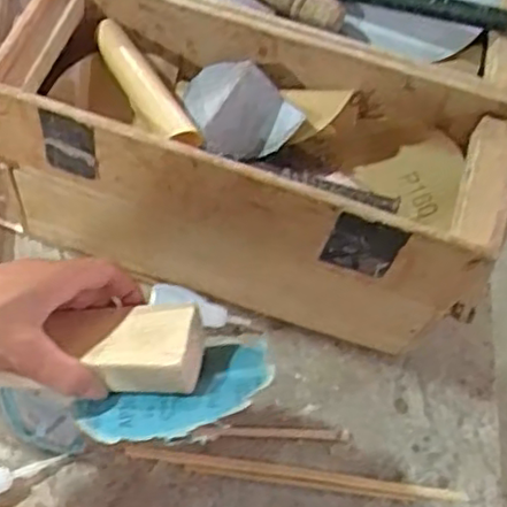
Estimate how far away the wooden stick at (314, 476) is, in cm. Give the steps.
Edges: (124, 452), (463, 502)
True size ≈ 24.2 cm
Size in the image = √((463 - 124)² + (502 - 452)²) = 343 px
Focal length ≈ 740 px
Depth = focal length × true size / size in the image = 740 × 24.2 / 343 = 52.2 cm
